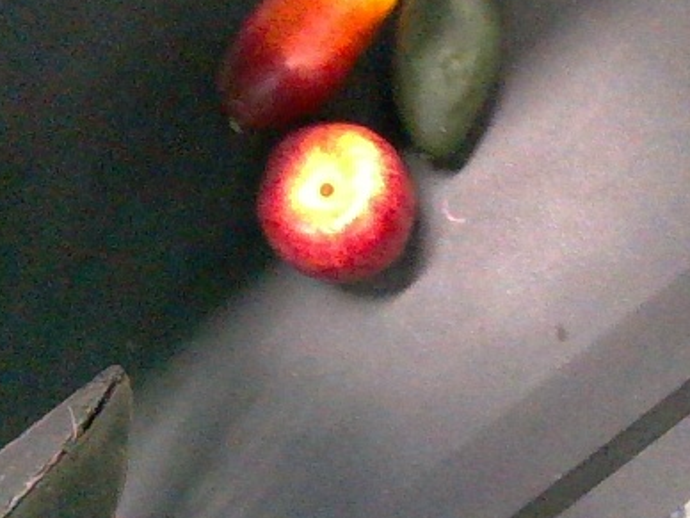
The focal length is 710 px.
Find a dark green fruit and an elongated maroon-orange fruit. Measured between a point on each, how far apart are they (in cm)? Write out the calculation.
Dark green fruit: pixel (445, 61), depth ≈ 35.6 cm
Elongated maroon-orange fruit: pixel (304, 34), depth ≈ 37.2 cm
Difference in the image plane ≈ 7.4 cm
Depth difference = 37.2 - 35.6 = 1.6 cm
Total distance = sqrt(difference in the image plane^2 + depth difference^2) = sqrt(7.4^2 + 1.6^2) = 7.6 cm
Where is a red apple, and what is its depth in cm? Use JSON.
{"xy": [338, 202], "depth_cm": 32.7}
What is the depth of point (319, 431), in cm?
36.3
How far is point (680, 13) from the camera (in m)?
0.378
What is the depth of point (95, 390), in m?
0.091
